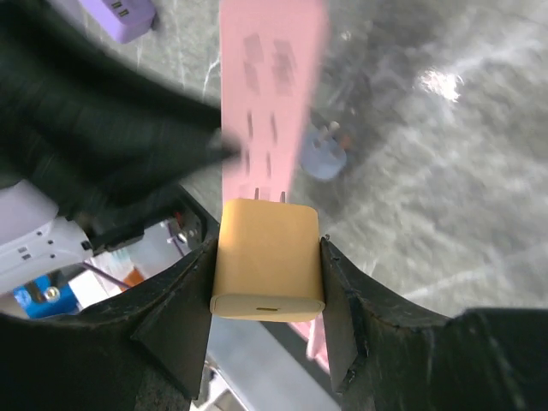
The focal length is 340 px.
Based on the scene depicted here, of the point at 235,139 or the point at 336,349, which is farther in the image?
the point at 235,139

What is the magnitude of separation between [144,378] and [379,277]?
0.835 ft

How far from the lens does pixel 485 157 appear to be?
0.192 m

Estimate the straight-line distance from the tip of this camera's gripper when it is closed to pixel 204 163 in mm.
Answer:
62

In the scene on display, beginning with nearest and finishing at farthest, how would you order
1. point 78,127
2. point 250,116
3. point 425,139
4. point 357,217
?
point 78,127
point 250,116
point 425,139
point 357,217

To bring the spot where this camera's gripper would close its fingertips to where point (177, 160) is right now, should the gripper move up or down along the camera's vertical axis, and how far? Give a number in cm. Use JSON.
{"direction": "up", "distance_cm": 4.1}

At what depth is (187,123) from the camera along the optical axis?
19.9cm

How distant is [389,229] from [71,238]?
40.3 centimetres

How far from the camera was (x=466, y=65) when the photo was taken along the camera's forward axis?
17.9 cm

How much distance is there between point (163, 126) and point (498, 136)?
19.0 centimetres

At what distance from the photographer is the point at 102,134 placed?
0.151 m

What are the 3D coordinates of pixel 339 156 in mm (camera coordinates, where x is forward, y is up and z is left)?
(254, 36, -44)

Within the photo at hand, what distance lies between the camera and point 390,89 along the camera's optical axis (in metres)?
0.215

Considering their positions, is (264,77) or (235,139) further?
(235,139)

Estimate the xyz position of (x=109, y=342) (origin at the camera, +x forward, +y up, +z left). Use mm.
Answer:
(56, -23, 29)

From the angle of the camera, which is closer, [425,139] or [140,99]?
[140,99]

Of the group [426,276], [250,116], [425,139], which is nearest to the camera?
[250,116]

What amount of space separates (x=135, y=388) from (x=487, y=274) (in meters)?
0.226

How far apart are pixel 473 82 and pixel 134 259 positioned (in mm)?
899

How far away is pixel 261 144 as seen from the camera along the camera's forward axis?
18.0 cm

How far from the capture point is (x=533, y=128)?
0.170 m

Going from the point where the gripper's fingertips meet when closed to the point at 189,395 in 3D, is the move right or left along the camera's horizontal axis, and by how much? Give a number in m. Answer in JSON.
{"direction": "left", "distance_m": 0.022}

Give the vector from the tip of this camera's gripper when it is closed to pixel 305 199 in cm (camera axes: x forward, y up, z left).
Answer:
(17.4, 2.3, -2.9)

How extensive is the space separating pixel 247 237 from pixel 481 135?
0.149 m

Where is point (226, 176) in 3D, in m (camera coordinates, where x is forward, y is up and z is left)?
(0.200, 0.016, 0.032)

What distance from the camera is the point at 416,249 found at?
25.4cm

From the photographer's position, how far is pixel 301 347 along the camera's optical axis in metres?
0.449
